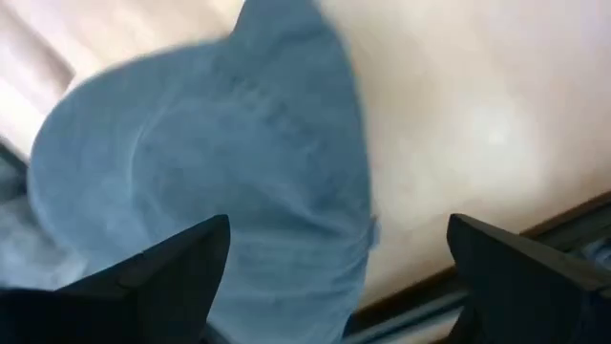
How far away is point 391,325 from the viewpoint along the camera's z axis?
0.690ft

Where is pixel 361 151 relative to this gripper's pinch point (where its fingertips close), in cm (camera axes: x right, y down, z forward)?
(1.9, -3.1, 6.5)

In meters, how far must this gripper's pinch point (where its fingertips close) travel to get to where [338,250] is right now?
0.091

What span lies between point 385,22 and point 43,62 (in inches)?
8.20

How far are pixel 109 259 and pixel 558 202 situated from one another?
298 millimetres

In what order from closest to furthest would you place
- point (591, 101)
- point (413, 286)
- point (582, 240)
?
point (591, 101), point (582, 240), point (413, 286)

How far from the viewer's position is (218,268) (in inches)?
3.78

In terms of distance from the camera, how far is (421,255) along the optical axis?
199 millimetres

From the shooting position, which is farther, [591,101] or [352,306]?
[352,306]

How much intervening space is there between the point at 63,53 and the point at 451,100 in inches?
8.98

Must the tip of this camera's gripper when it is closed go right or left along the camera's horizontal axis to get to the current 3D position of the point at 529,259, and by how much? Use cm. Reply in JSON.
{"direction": "right", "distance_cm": 4.1}

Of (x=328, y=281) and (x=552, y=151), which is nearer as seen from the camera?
(x=552, y=151)

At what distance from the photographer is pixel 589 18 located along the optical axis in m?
0.134

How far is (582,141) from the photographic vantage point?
0.506 ft

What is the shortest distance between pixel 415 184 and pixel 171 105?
150 millimetres

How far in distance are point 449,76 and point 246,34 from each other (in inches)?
4.12

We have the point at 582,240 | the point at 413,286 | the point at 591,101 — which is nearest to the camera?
the point at 591,101

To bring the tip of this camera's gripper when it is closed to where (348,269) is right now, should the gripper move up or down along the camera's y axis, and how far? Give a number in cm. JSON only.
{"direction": "down", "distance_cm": 4.3}

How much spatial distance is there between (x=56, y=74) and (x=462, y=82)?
24.1cm

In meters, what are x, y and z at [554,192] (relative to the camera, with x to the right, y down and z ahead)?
(0.134, 0.010, 0.167)

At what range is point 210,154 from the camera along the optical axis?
0.186m

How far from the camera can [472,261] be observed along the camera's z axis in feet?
0.302

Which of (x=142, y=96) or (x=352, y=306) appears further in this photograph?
(x=352, y=306)

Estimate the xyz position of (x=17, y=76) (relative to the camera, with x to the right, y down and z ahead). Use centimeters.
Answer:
(-19.0, -6.4, 20.1)

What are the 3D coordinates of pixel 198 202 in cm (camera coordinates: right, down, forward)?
(-7.0, 1.8, 19.7)

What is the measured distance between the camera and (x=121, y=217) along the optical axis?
0.722ft

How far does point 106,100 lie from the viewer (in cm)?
19.0
